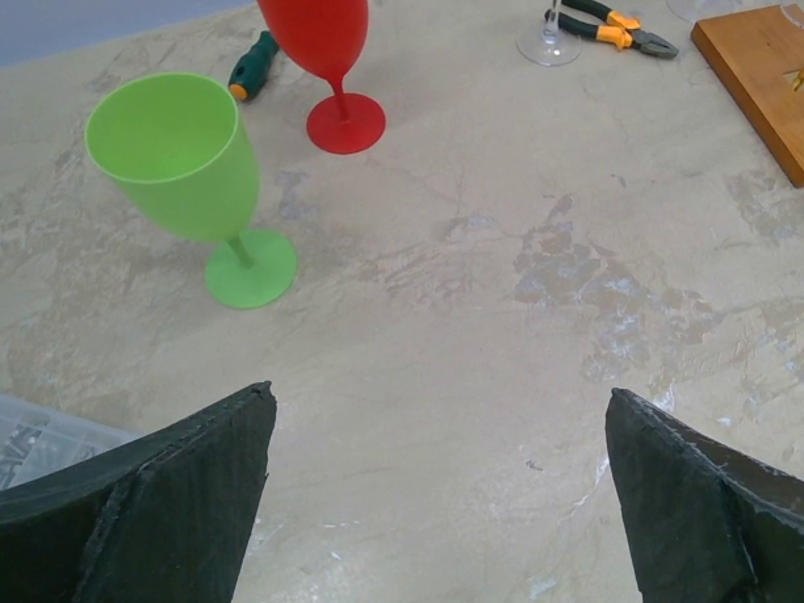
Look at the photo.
Prompt: If I pad the canvas so the green goblet near (170, 149) ends up centred, which side needs no padding, right or left?
(a) right (b) left
Response: (a)

Prompt: Shifting the green goblet near (170, 149) which way, right or left in the camera view, would widen the horizontal gap between it and the red goblet near (317, 15)?
(a) right (b) left
Response: (b)

Prompt: Ranking the objects by how close they appear to the image's bottom edge, closest first, does the green goblet near (170, 149) rank above the red goblet near (317, 15)?
(a) no (b) yes
Response: (b)

